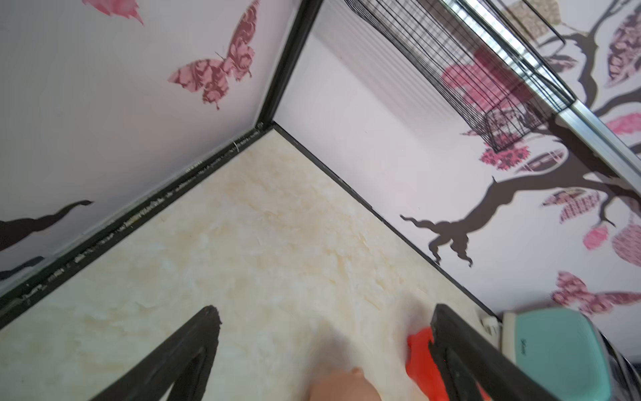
**Question:** From the camera, how far is the spot at column 311, row 143?
**Answer:** 61.6 centimeters

**Question:** Which sits closer to the camera, the spot at column 257, row 357 or the spot at column 516, row 122, in this frame?
**Answer:** the spot at column 257, row 357

**Question:** How far is it from the spot at column 257, row 357 over to the spot at column 516, row 122?
**Answer:** 59.4 centimeters

**Question:** How much further away from here is the spot at column 350, row 221 than the spot at column 264, row 183?
**Answer:** 7.5 centimeters

**Question:** Tell me if the spot at column 105, row 302 is farther away than the spot at column 74, row 92. Yes or no?
**Answer:** yes

**Question:** How long would a straight line from the spot at column 311, row 143 to the spot at column 105, row 302 be?
**Answer:** 48.6 centimeters

**Question:** How far is the spot at column 264, row 183 away from the spot at column 350, row 221?
**Answer:** 22.6 centimeters

